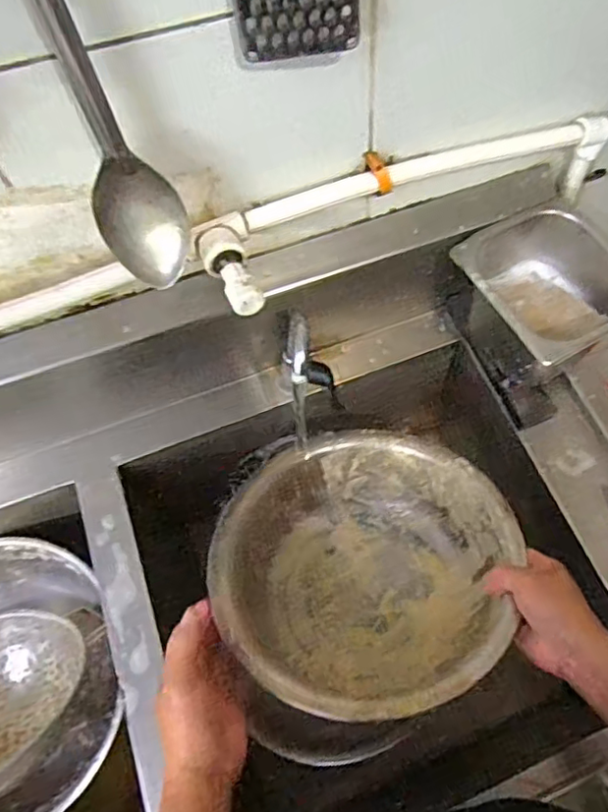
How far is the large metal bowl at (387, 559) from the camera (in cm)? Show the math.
Opposite edges: (207, 561), (525, 561)
Actual span: about 34.4 cm
Apparent span = 525 - 207 = 318 px
Focal length: about 590 px
Distance from the camera = focal length * actual span / apparent span = 590 * 34.4 / 318 = 63.8 cm
